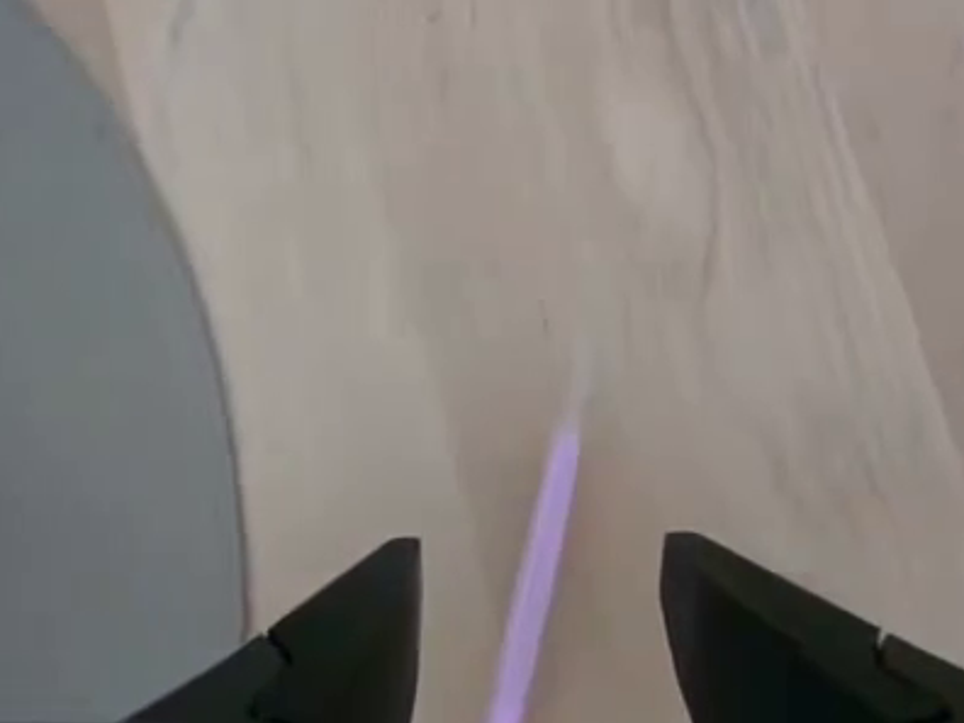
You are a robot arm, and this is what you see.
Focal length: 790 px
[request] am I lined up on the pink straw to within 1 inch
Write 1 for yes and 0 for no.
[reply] 1
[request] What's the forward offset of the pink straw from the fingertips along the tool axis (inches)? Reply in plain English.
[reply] 1.9 inches along the approach axis.
